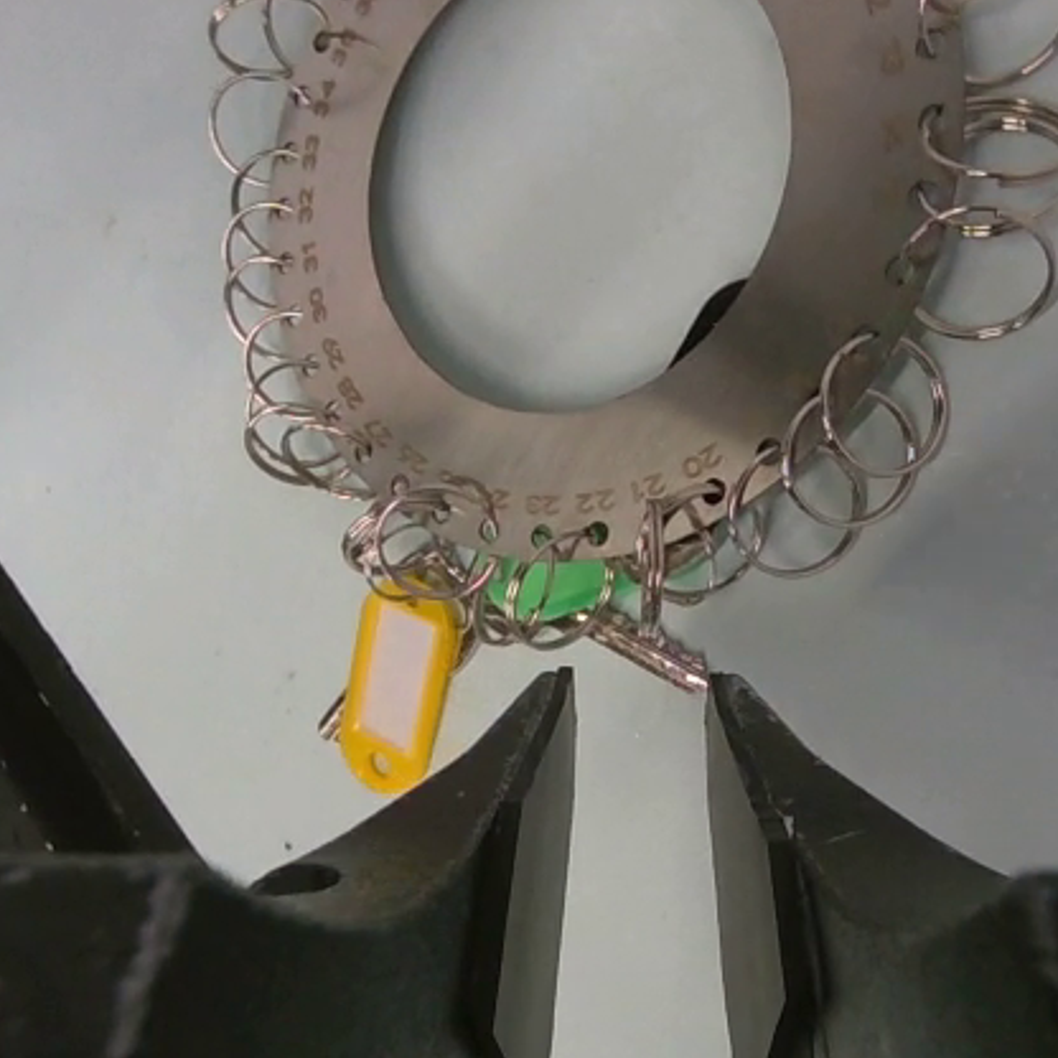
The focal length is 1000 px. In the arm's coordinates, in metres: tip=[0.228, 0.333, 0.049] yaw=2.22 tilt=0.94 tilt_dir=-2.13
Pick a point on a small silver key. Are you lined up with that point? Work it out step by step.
Small silver key: at (675, 652)
Going straight down, the gripper lands at: (737, 665)
Gap right in the image: about -0.012 m
Gap up in the image: about 0.002 m
Image right, in the arm's axes = (cos(yaw), sin(yaw)) = (cos(2.22), sin(2.22)) = (-0.605, 0.797)
Image up, in the arm's axes = (-sin(yaw), cos(yaw)) = (-0.797, -0.605)
Move = gap right * image right + gap up * image up = -0.012 * (-0.605, 0.797) + 0.002 * (-0.797, -0.605) = (0.006, -0.011) m
New position = tip + move = (0.228, 0.333) + (0.006, -0.011) = (0.234, 0.322) m
Distance to move = sqrt(0.006^2 + (-0.011)^2) = 0.013 m
Lined up (within 0.02 m)? 0.013 < 0.02, so yes
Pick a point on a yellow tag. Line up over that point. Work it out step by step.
Yellow tag: at (400, 690)
Going straight down, the gripper lands at: (737, 665)
Gap right in the image: about -0.075 m
Gap up in the image: about -0.008 m
Image right, in the arm's axes = (cos(yaw), sin(yaw)) = (cos(2.22), sin(2.22)) = (-0.605, 0.797)
Image up, in the arm's axes = (-sin(yaw), cos(yaw)) = (-0.797, -0.605)
Move = gap right * image right + gap up * image up = -0.075 * (-0.605, 0.797) + (-0.008) * (-0.797, -0.605) = (0.052, -0.055) m
New position = tip + move = (0.228, 0.333) + (0.052, -0.055) = (0.280, 0.278) m
Distance to move = sqrt(0.052^2 + (-0.055)^2) = 0.076 m
Lined up to begin with (within 0.02 m)? 0.076 >= 0.02, so no
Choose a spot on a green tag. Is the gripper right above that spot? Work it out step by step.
Green tag: at (560, 583)
Going straight down, the gripper lands at: (737, 665)
Gap right in the image: about -0.036 m
Gap up in the image: about 0.014 m
Image right, in the arm's axes = (cos(yaw), sin(yaw)) = (cos(2.22), sin(2.22)) = (-0.605, 0.797)
Image up, in the arm's axes = (-sin(yaw), cos(yaw)) = (-0.797, -0.605)
Move = gap right * image right + gap up * image up = -0.036 * (-0.605, 0.797) + 0.014 * (-0.797, -0.605) = (0.011, -0.037) m
New position = tip + move = (0.228, 0.333) + (0.011, -0.037) = (0.239, 0.296) m
Distance to move = sqrt(0.011^2 + (-0.037)^2) = 0.039 m
Lined up (within 0.02 m)? 0.039 >= 0.02, so no
